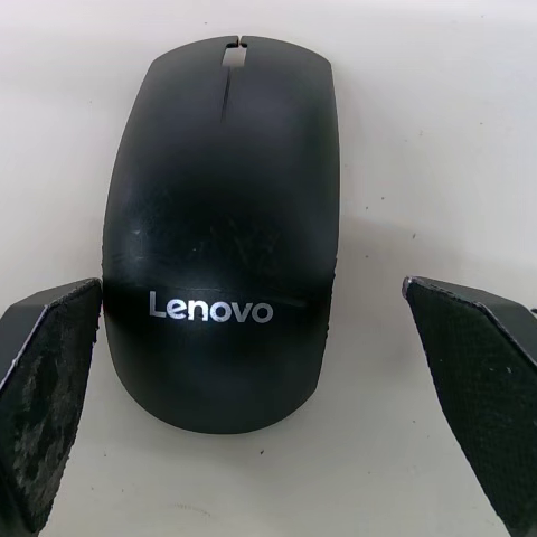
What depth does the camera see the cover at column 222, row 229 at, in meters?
about 0.092 meters
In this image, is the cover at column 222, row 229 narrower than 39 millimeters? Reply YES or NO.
NO
